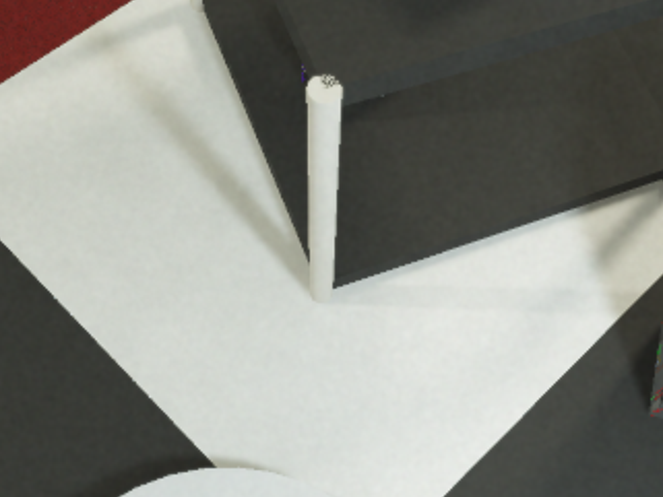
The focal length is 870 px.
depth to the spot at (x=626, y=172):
23.7 inches
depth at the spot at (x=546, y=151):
23.9 inches
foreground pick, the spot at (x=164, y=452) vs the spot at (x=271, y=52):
The spot at (x=164, y=452)
